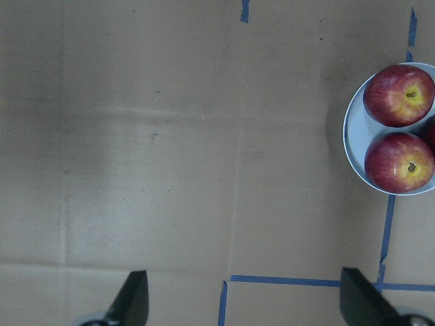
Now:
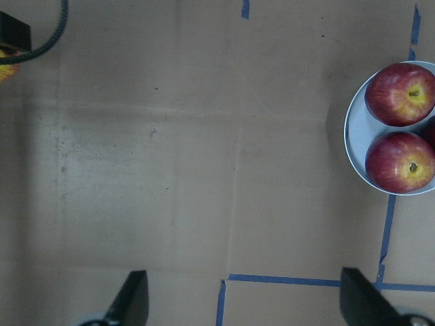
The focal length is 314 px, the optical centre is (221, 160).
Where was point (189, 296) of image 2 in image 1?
[192, 297]
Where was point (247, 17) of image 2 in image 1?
[246, 21]
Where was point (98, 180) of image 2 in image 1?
[101, 183]
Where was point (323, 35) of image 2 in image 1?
[321, 38]
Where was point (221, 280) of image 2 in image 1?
[223, 281]
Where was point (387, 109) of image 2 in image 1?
[384, 109]
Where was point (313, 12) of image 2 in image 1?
[311, 16]
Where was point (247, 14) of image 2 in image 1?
[246, 18]
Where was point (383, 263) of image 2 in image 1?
[383, 263]
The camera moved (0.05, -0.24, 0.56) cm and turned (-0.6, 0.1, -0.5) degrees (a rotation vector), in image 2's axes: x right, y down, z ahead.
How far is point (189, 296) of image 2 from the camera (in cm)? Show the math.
Match in image 1: (192, 297)
Lens distortion: small
Without the rotation = (192, 297) rotated by (0.6, -0.1, 0.5) degrees = (190, 293)
Shift in y = 293 - 296 = -3 px, too small to triangulate
Depth by eye ≈ 47.6 cm
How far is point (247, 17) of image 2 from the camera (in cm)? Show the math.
Match in image 1: (246, 21)
Lens distortion: small
Without the rotation = (246, 21) rotated by (0.6, -0.1, 0.5) degrees = (247, 17)
Shift in x = 247 - 247 = 0 px, too small to triangulate
Depth by eye ≈ 42.6 cm
